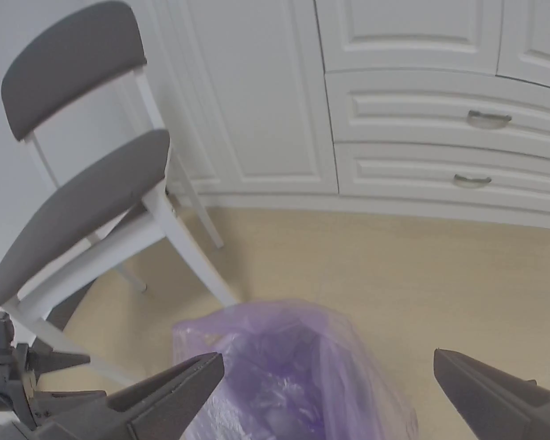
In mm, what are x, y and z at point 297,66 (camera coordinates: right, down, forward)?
(40, -377, 513)

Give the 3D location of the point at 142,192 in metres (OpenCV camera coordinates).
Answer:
(-0.160, -0.035, 0.264)

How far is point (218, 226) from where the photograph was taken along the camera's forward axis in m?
0.922

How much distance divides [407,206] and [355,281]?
31.4 cm

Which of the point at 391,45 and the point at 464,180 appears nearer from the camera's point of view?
the point at 391,45

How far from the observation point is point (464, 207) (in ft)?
1.815

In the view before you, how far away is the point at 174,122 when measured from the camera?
0.784 meters

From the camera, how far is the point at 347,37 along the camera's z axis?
421 mm

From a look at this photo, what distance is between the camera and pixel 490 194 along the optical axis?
1.570 feet

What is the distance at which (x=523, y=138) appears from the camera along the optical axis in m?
0.342

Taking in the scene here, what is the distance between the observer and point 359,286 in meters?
0.544

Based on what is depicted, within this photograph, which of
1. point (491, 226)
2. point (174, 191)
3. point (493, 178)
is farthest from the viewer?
point (174, 191)

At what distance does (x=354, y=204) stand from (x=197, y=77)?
63.4 centimetres

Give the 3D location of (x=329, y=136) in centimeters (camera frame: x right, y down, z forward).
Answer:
(14.4, -23.1, 60.3)

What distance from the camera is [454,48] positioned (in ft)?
1.081

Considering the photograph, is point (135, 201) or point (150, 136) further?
point (150, 136)

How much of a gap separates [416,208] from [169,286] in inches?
33.94

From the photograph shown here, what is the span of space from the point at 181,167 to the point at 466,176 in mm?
789

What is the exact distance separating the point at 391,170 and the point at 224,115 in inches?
20.79

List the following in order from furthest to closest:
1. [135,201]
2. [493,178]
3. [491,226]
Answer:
[491,226] > [493,178] > [135,201]

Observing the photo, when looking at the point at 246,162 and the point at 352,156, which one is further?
the point at 246,162

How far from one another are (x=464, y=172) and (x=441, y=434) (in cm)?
62.8

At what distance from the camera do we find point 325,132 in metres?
0.601
